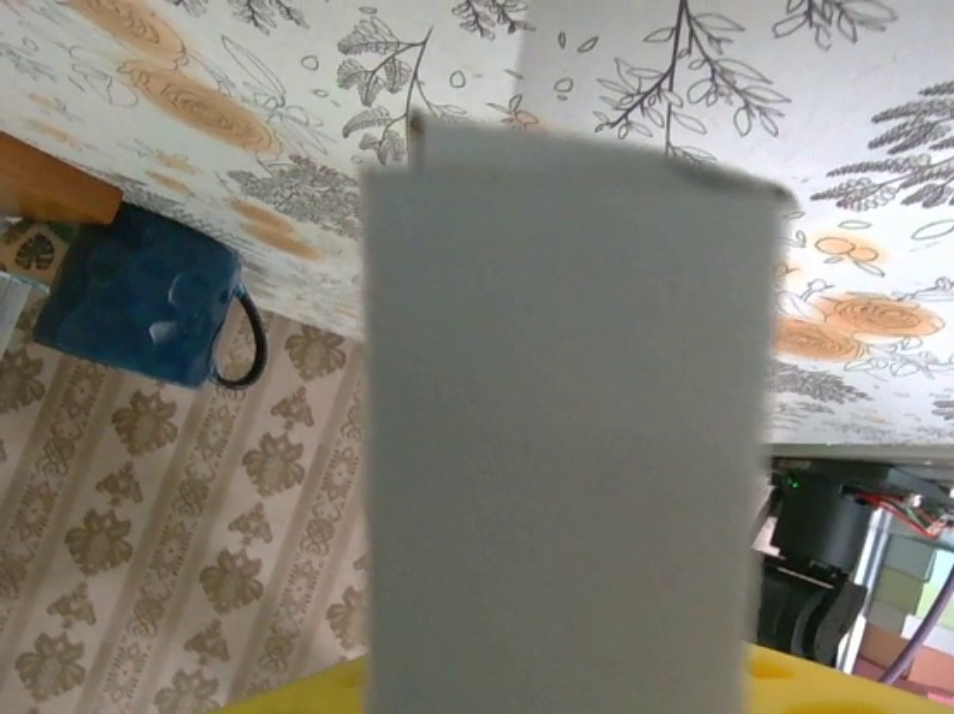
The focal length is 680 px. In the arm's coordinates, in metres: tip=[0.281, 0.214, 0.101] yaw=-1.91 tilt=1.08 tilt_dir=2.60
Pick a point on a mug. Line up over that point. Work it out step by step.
Mug: at (143, 291)
Spot straight below the gripper: (775, 75)
Gap right in the image ≈ -0.253 m
Gap up in the image ≈ -0.256 m
Image right, in the arm's axes = (cos(yaw), sin(yaw)) = (cos(-1.91), sin(-1.91)) = (-0.333, -0.943)
Image up, in the arm's axes = (-sin(yaw), cos(yaw)) = (0.943, -0.333)
Move = gap right * image right + gap up * image up = -0.253 * (-0.333, -0.943) + (-0.256) * (0.943, -0.333) = (-0.157, 0.324) m
Target = tip + move = (0.281, 0.214) + (-0.157, 0.324) = (0.124, 0.538) m
Distance to move = sqrt((-0.157)^2 + 0.324^2) = 0.360 m
Lined up to begin with (within 0.02 m)? 0.360 >= 0.02, so no
